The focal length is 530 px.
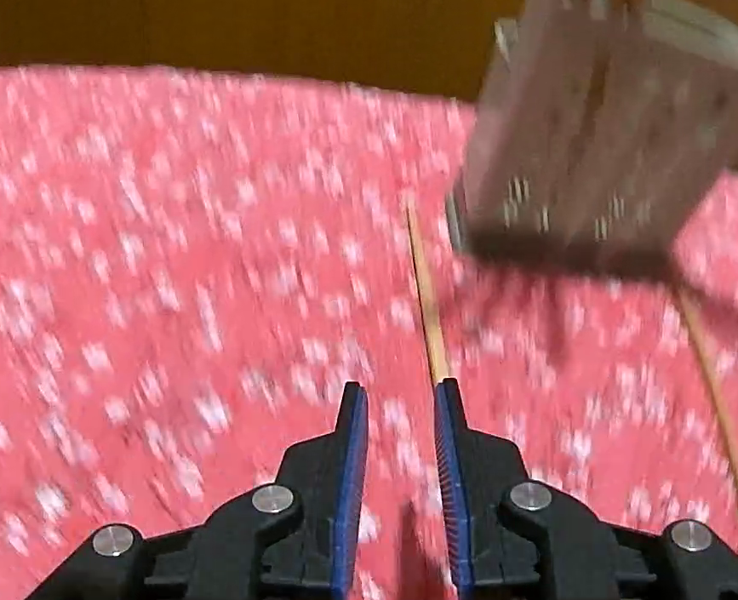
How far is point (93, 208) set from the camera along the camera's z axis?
24.6 centimetres

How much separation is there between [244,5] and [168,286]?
120.5cm

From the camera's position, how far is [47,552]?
0.460 feet

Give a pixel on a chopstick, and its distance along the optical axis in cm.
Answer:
[433,326], 22.9 cm

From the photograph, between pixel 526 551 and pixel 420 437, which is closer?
pixel 526 551

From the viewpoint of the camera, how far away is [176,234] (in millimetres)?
244

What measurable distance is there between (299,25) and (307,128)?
108.1cm

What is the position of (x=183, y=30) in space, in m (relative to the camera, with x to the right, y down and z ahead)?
(-0.500, -0.698, 1.191)

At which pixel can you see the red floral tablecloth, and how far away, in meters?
(63, 309), 0.205 meters

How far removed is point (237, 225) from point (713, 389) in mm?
257

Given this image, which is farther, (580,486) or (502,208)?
(502,208)

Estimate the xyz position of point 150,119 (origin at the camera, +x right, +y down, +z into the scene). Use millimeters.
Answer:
(-142, -113, 302)

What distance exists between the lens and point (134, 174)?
0.268 m

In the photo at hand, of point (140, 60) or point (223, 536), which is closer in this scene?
point (223, 536)

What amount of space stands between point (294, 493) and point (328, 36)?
4.463 feet

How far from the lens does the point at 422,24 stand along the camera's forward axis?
121.6 cm

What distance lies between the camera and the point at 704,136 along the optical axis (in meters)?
0.200

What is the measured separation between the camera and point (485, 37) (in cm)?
124.4

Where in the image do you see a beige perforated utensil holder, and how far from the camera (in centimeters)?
(608, 139), 20.6 centimeters

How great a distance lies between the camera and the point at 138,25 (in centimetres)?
116.3
